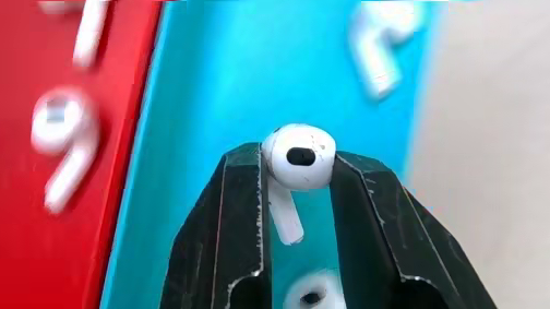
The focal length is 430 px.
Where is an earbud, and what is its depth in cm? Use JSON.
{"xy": [63, 125], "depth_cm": 12.3}
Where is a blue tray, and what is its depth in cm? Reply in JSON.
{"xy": [253, 59], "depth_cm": 12.9}
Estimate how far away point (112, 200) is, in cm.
12.4
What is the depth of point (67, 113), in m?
0.124
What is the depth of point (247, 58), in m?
0.128
